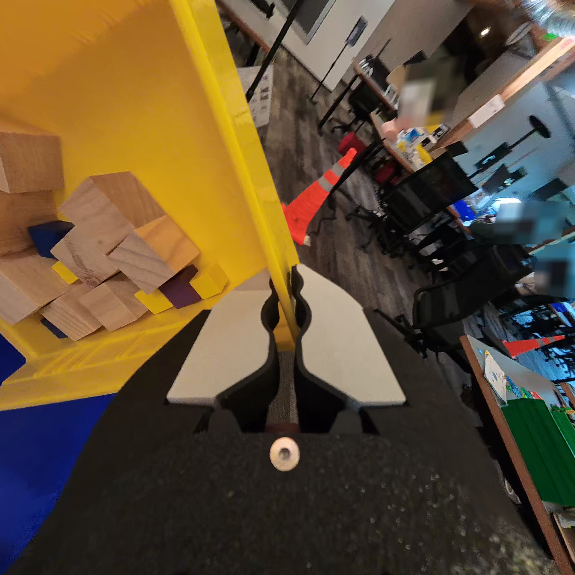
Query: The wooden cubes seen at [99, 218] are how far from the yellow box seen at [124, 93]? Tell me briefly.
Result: Just about 81 mm.
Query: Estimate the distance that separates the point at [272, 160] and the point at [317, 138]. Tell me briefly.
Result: ~1592 mm
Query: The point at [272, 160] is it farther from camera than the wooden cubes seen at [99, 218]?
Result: yes
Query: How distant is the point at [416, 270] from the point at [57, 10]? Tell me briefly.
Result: ~3628 mm
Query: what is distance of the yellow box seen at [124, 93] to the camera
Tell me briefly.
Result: Close to 155 mm.
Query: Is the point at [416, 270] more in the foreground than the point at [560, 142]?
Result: yes
